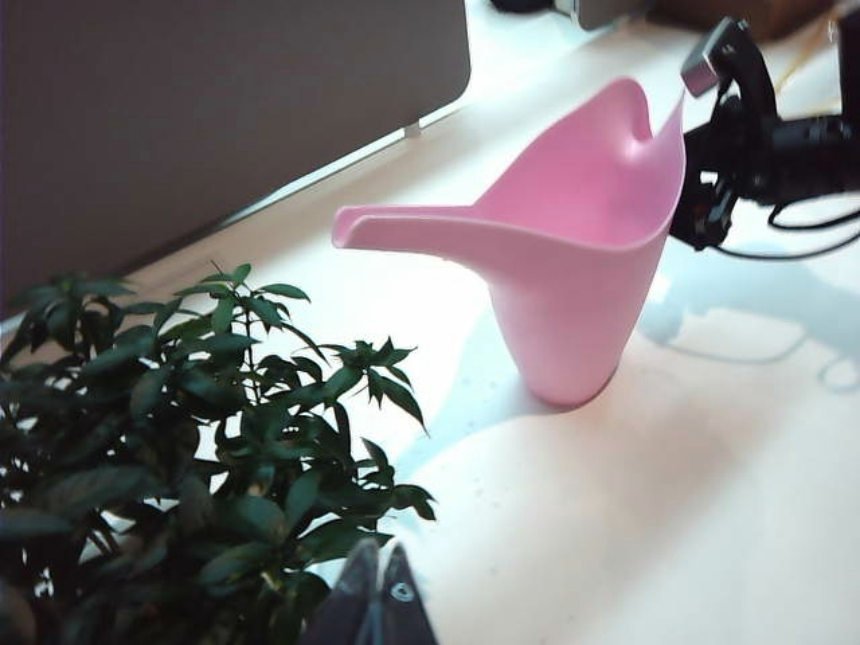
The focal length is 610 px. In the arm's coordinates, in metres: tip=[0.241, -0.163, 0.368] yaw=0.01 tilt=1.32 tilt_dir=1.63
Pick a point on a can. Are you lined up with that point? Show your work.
Can: at (578, 268)
Where the gripper would land if lowered vertically: below the image
Error right in the image ~ 0.068 m
Error up in the image ~ 0.254 m
Image right, in the arm's axes = (cos(yaw), sin(yaw)) = (cos(0.01), sin(0.01)) = (1.000, 0.010)
Image up, in the arm's axes = (-sin(yaw), cos(yaw)) = (-0.010, 1.000)
Move = error right * image right + error up * image up = 0.068 * (1.000, 0.010) + 0.254 * (-0.010, 1.000) = (0.065, 0.255) m
New position = tip + move = (0.241, -0.163) + (0.065, 0.255) = (0.306, 0.092) m
Distance to move = sqrt(0.065**2 + 0.255**2) = 0.263 m
Lined up (within 0.02 m)? 0.263 >= 0.02, so no
